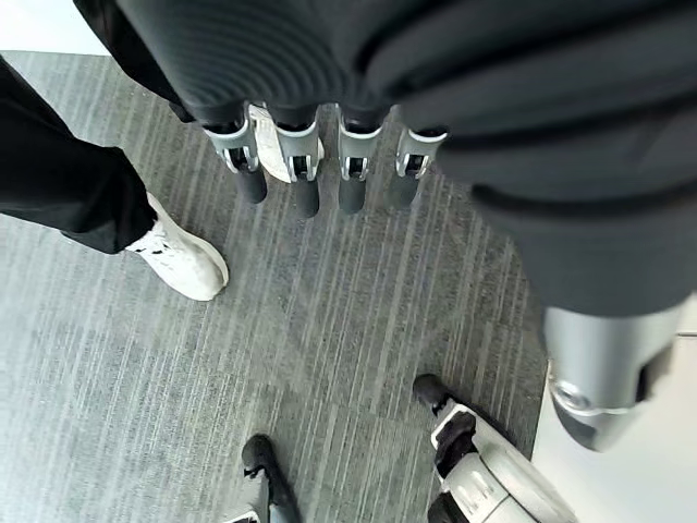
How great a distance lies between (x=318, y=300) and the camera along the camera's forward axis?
2.105 ft

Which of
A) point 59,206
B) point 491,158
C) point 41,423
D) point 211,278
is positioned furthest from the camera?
point 41,423

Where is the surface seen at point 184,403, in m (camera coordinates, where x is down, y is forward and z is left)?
(0.240, 0.668, 0.335)

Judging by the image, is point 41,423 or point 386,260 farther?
point 41,423

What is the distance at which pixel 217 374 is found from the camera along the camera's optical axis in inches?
26.07

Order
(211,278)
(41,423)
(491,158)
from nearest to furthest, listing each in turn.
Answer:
(491,158)
(211,278)
(41,423)

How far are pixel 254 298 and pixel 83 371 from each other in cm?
39.0

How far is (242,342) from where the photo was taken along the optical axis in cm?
65.8

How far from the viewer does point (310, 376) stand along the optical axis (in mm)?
639

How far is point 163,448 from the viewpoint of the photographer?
66.9 cm

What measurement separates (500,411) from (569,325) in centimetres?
58.5

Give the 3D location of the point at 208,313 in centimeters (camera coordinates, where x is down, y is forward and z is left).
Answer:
(6.3, 66.8, 28.9)

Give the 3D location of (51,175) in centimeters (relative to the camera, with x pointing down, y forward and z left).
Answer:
(-10.7, 34.7, 31.0)

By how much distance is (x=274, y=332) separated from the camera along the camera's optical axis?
650mm

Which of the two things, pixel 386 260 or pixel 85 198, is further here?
pixel 386 260

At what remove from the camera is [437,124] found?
0.066m

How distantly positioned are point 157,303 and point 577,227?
759 mm

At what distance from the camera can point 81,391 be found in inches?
27.29

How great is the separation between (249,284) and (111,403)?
0.372m

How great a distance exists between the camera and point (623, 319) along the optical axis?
0.235ft

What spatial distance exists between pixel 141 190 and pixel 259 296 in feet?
0.878

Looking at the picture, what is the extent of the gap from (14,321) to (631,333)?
1.014 m
